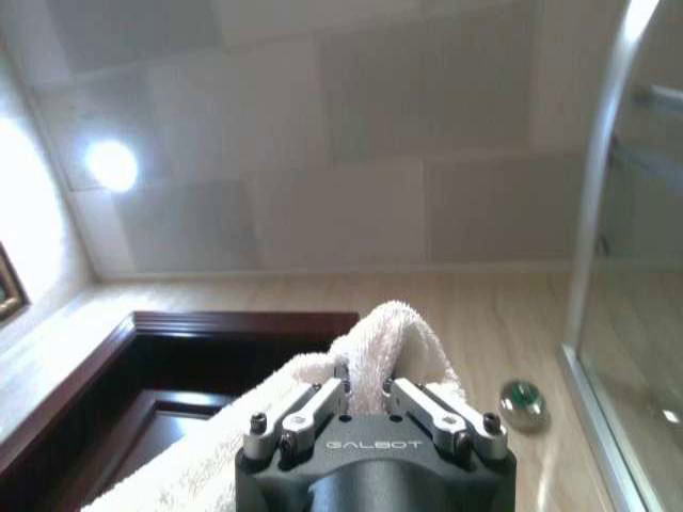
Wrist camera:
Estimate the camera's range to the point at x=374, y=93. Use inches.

About 41.2 inches.

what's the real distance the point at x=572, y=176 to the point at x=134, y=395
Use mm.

About 1439 millimeters.

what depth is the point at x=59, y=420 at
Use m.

About 0.932 meters.

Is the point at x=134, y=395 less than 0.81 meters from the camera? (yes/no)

No.

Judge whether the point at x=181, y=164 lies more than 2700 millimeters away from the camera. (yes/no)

No.

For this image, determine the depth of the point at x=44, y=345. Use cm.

About 123.1 centimeters.

